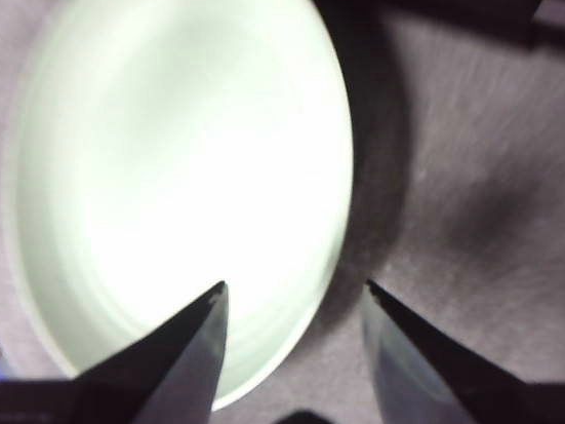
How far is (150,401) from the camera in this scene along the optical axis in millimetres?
78

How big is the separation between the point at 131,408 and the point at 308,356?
0.117m

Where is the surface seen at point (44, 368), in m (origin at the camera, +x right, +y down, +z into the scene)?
(-0.141, 0.092, 0.282)

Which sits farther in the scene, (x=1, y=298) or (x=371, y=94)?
(x=1, y=298)

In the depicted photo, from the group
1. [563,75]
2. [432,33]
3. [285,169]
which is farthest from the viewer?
[285,169]

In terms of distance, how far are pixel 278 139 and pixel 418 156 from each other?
5.6 centimetres

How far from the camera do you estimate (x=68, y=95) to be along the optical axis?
0.240 m

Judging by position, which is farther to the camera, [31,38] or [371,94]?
[31,38]

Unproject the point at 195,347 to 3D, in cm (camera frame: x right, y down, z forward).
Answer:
(-1.8, 2.8, 9.8)

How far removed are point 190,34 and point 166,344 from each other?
15.9 cm

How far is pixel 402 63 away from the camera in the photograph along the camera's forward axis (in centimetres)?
16.1

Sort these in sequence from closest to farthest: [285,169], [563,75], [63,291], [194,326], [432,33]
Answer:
[194,326]
[563,75]
[432,33]
[285,169]
[63,291]

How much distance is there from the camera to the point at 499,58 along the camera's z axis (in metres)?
0.143

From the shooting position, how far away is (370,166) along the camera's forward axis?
0.167 metres

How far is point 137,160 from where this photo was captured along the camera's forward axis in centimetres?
23.1

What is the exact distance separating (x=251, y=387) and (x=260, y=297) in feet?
0.132

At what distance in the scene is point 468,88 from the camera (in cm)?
14.8

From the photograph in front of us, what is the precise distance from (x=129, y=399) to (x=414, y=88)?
13.2 centimetres

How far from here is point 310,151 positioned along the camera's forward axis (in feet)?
0.571

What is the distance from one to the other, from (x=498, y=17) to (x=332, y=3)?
0.221 ft

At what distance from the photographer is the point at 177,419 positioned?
9.1 centimetres

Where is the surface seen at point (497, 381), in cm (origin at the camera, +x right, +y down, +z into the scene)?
(3.7, 2.9, 7.9)

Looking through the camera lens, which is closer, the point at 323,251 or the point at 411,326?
the point at 411,326
